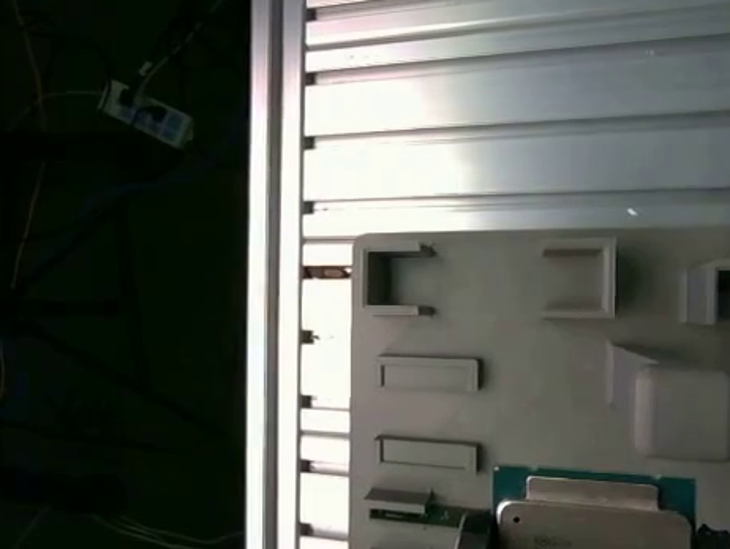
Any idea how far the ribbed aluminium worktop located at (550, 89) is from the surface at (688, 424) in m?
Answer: 0.22 m.
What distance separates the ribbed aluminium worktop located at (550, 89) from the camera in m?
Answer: 0.35 m.
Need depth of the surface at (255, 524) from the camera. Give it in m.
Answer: 0.38 m.
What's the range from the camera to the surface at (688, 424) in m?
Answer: 0.20 m.
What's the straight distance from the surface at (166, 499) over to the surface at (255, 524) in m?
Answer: 1.02 m.
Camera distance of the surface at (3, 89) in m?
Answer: 1.44 m.
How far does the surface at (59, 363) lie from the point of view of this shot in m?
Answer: 1.36 m.
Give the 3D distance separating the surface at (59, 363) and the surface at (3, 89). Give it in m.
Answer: 0.65 m.
